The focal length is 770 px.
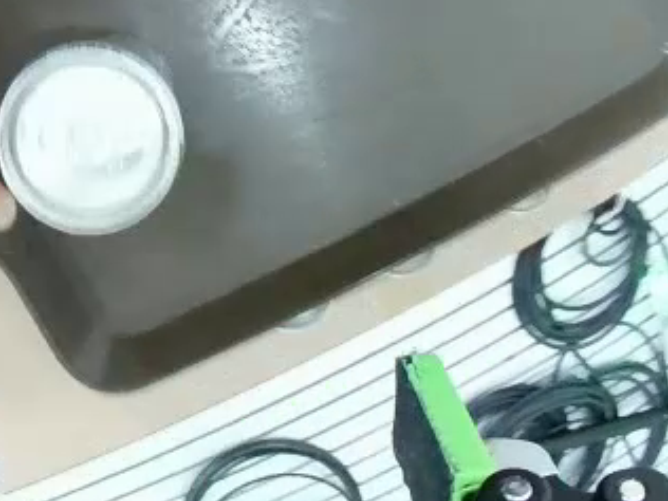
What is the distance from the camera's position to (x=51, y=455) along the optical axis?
61.0 centimetres

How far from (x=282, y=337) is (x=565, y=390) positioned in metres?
0.393

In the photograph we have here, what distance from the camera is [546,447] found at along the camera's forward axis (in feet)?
2.779

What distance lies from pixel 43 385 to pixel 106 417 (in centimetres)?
5.9

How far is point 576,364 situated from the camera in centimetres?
86.8

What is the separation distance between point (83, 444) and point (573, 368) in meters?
0.554

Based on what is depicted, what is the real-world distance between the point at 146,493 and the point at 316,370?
233 millimetres

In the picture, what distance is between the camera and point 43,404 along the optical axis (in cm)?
59.4

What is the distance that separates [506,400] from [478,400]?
0.106 ft

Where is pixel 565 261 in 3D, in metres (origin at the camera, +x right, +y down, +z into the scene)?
(0.255, 0.016, 0.820)

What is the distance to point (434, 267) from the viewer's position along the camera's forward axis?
63.3 centimetres

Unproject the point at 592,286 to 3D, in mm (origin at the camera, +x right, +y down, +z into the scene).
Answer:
(296, 45, 842)

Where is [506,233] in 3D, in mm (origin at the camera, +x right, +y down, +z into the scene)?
(146, -12, 639)

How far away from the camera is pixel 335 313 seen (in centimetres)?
62.6

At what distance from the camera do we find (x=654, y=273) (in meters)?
0.853

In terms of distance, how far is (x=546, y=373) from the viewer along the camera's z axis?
2.851 ft

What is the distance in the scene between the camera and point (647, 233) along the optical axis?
2.717ft
